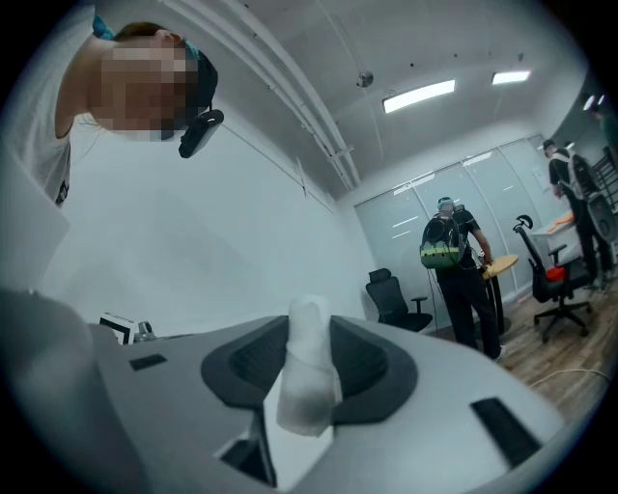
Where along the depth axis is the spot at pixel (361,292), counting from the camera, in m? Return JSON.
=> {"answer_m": 2.078}
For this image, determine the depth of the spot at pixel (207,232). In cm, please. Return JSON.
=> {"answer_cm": 48.2}
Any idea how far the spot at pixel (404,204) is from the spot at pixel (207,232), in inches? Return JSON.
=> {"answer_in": 102.0}
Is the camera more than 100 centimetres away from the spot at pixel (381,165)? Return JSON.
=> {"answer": true}
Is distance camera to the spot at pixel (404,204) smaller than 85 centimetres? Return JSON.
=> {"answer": false}
